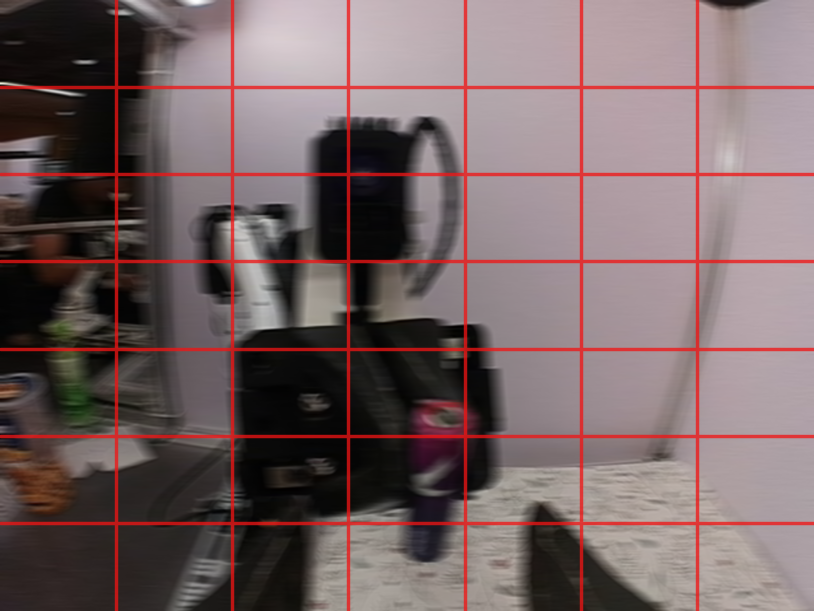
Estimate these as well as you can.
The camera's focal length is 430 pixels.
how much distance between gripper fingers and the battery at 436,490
The gap is 0.026m.

